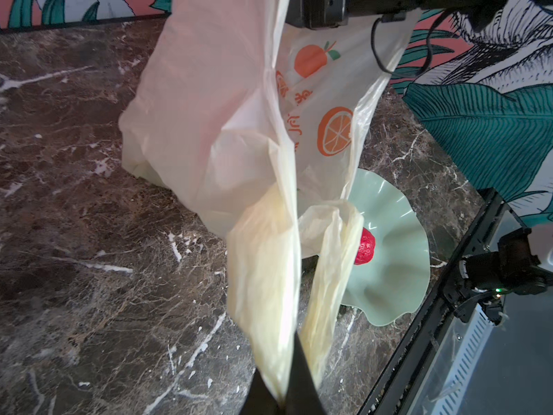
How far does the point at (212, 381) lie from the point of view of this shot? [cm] 28.2 cm
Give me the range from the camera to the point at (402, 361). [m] 0.373 m
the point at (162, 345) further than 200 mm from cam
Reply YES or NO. YES
